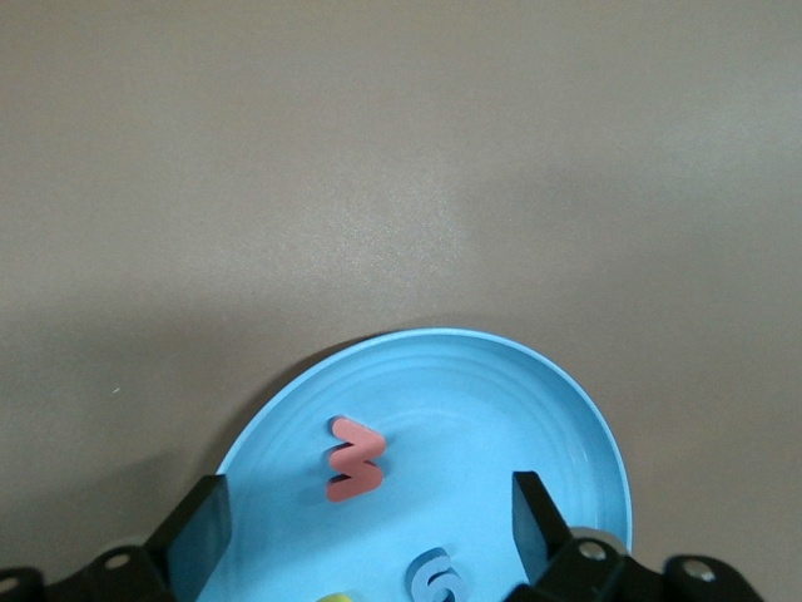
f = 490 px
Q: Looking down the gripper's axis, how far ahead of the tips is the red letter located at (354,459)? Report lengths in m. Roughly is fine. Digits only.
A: 0.05
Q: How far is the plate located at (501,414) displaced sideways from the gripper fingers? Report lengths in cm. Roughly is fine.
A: right 6
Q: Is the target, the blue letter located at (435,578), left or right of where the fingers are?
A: right
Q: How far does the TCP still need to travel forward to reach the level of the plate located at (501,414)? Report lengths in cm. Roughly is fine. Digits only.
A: 7
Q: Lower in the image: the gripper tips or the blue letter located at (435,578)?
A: the blue letter located at (435,578)
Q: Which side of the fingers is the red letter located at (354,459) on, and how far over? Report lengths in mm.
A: left 10
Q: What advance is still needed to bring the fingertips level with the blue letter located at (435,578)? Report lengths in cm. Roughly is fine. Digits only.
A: 5
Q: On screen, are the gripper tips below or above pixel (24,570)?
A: above
